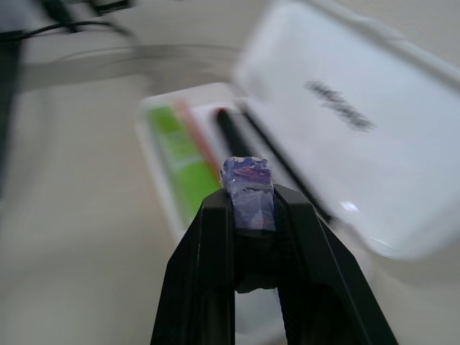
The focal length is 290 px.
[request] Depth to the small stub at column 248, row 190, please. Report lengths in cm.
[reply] 8.5 centimeters
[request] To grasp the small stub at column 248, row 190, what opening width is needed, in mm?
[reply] 13 millimeters
